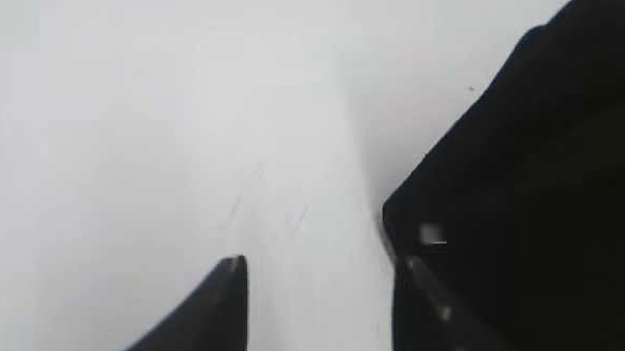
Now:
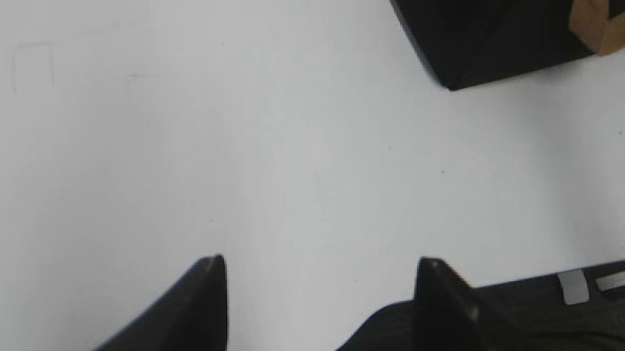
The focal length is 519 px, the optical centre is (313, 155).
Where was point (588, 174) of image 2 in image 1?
out of view
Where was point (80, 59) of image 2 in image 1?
out of view
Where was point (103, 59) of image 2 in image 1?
out of view
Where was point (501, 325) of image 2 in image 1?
on the gripper
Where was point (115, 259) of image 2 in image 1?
out of view
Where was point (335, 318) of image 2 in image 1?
out of view
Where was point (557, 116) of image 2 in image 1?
out of view
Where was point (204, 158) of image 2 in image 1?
out of view
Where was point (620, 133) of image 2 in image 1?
out of view
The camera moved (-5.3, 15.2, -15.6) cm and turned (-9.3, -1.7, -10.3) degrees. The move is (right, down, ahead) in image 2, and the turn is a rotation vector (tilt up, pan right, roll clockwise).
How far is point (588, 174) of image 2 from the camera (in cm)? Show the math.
Match in image 1: out of view, so can't triangulate
Depth by eye ≈ 40.4 cm
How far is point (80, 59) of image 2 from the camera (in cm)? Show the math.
Match in image 1: out of view, so can't triangulate
Depth by eye ≈ 38.5 cm
